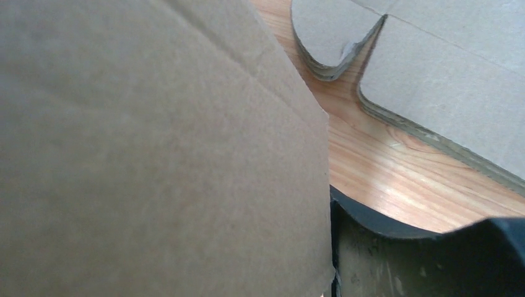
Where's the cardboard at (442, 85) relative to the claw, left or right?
Right.
